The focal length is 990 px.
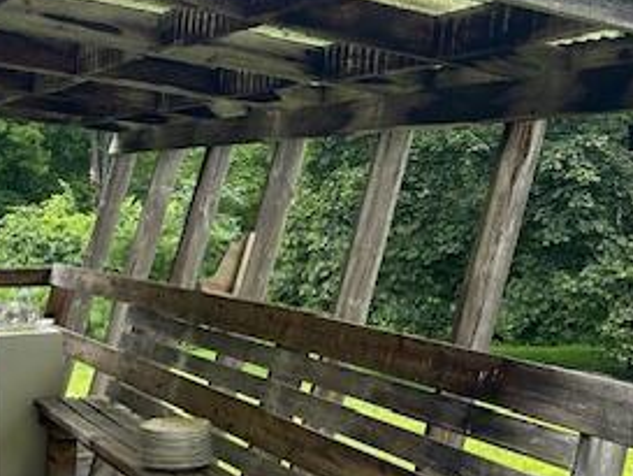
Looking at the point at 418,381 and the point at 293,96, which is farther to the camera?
the point at 293,96

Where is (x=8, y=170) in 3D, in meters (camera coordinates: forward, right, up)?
(18.67, -5.44, 1.22)

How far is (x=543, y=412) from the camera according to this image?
2199 millimetres

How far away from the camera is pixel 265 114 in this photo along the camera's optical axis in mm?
4704

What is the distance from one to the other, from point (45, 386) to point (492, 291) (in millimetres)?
2429

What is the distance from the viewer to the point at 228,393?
369cm

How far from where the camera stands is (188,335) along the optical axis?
422 cm

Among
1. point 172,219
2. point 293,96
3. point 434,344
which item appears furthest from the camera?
point 172,219

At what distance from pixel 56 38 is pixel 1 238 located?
12310 millimetres

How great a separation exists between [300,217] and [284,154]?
666 cm

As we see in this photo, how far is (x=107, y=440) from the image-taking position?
369 cm

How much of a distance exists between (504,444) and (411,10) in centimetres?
131

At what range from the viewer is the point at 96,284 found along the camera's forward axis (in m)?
5.26

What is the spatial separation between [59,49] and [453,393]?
7.95 feet

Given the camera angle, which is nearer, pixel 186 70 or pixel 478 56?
pixel 478 56

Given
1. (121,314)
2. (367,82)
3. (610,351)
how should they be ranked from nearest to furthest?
(367,82) < (121,314) < (610,351)

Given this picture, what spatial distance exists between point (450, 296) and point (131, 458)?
21.1 feet

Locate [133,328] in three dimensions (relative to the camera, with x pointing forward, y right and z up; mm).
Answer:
(4715, -824, -413)

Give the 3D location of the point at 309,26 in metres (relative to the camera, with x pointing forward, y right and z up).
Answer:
(2.82, -0.02, 0.60)

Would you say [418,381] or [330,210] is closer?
[418,381]

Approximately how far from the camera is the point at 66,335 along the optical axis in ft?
16.5

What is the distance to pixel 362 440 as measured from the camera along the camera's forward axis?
287 cm

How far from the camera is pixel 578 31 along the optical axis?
257 centimetres
